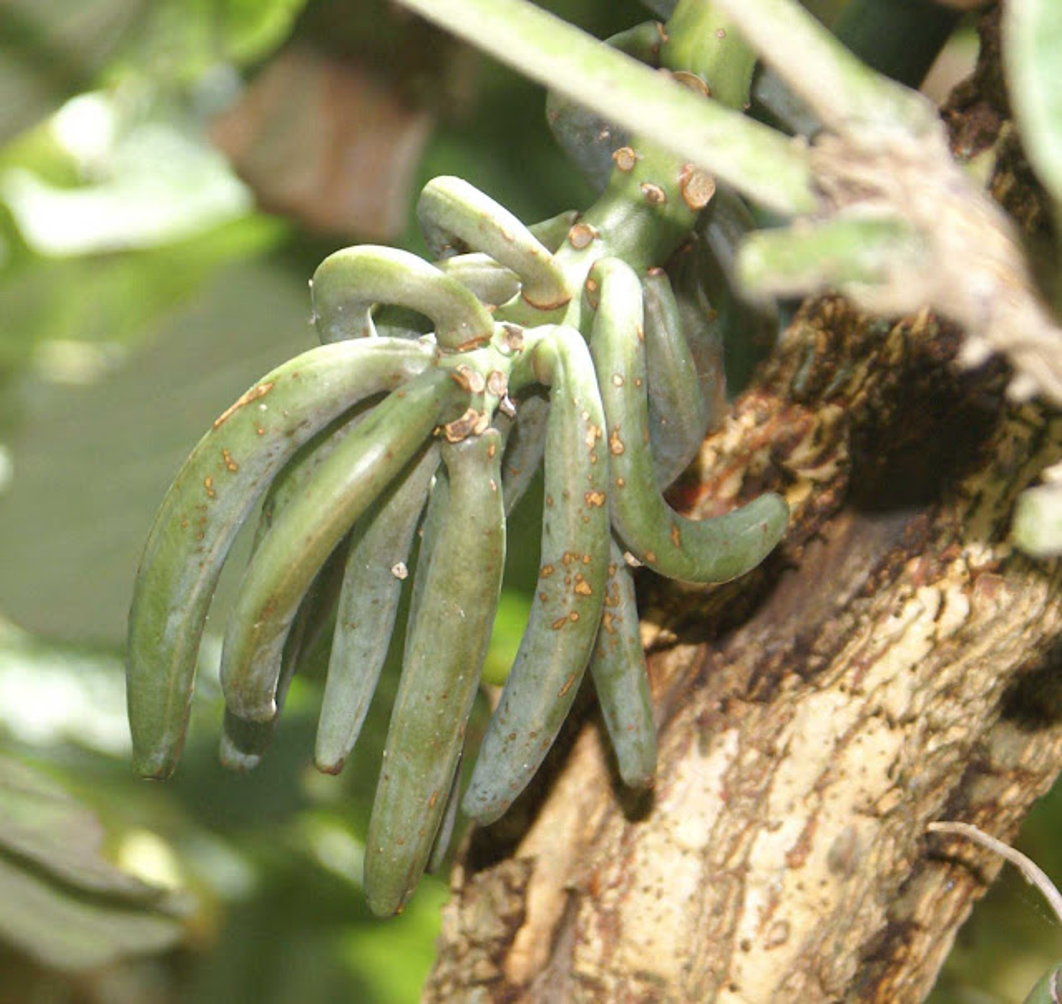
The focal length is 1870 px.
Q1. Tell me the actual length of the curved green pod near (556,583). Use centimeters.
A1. 11.4 centimeters

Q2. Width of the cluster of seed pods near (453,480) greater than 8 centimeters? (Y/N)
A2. Y

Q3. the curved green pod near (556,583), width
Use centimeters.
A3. 1.5 centimeters

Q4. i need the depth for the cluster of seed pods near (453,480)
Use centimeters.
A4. 42.9 centimeters

